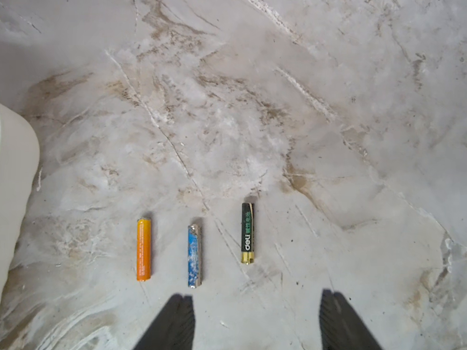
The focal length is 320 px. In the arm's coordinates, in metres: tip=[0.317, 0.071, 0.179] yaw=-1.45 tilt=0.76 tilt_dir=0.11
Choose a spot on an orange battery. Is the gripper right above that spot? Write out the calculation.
Orange battery: pixel (144, 249)
Going straight down, the gripper lands at: (256, 261)
Gap right in the image ≈ -0.087 m
Gap up in the image ≈ 0.008 m
Image right, in the arm's axes = (cos(yaw), sin(yaw)) = (cos(-1.45), sin(-1.45)) = (0.121, -0.993)
Image up, in the arm's axes = (-sin(yaw), cos(yaw)) = (0.993, 0.121)
Move = gap right × image right + gap up × image up = -0.087 × (0.121, -0.993) + 0.008 × (0.993, 0.121) = (-0.003, 0.087) m
Target = tip + move = (0.317, 0.071) + (-0.003, 0.087) = (0.314, 0.158) m
Length of the move = √((-0.003)² + 0.087²) = 0.087 m
Lined up (within 0.02 m)? 0.087 ≥ 0.02, so no
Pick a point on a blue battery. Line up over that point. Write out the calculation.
Blue battery: pixel (195, 255)
Going straight down, the gripper lands at: (256, 261)
Gap right in the image ≈ -0.047 m
Gap up in the image ≈ 0.005 m
Image right, in the arm's axes = (cos(yaw), sin(yaw)) = (cos(-1.45), sin(-1.45)) = (0.121, -0.993)
Image up, in the arm's axes = (-sin(yaw), cos(yaw)) = (0.993, 0.121)
Move = gap right × image right + gap up × image up = -0.047 × (0.121, -0.993) + 0.005 × (0.993, 0.121) = (-0.001, 0.047) m
Target = tip + move = (0.317, 0.071) + (-0.001, 0.047) = (0.316, 0.118) m
Length of the move = √((-0.001)² + 0.047²) = 0.047 m
Lined up before moving (within 0.02 m)? 0.047 ≥ 0.02, so no
